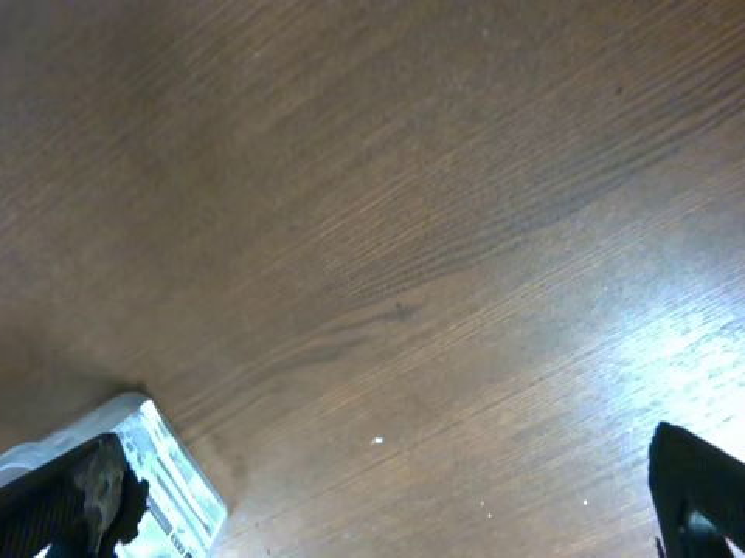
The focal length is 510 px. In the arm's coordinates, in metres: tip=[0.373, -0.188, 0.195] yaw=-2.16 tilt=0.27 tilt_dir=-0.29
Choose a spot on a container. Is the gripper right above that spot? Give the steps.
Container: at (173, 471)
Spot straight below the gripper: (398, 279)
Gap right in the picture ≈ -0.133 m
Gap up in the picture ≈ -0.118 m
Picture right, in the arm's axes = (cos(yaw), sin(yaw)) = (cos(-2.16), sin(-2.16)) = (-0.556, -0.831)
Picture up, in the arm's axes = (-sin(yaw), cos(yaw)) = (0.831, -0.556)
Move = gap right × picture right + gap up × picture up = -0.133 × (-0.556, -0.831) + (-0.118) × (0.831, -0.556) = (-0.024, 0.176) m
Target = tip + move = (0.373, -0.188) + (-0.024, 0.176) = (0.349, -0.012) m
Length of the move = √((-0.024)² + 0.176²) = 0.178 m
Lined up (within 0.02 m)? 0.178 ≥ 0.02, so no
